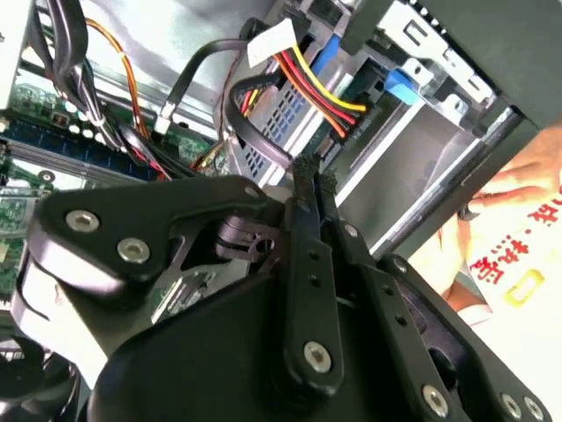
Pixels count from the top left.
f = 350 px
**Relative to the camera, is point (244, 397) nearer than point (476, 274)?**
yes

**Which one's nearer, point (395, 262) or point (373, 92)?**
point (395, 262)

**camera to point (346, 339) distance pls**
0.080 meters

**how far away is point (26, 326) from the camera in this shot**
0.080 meters

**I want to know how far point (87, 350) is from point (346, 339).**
0.054 meters

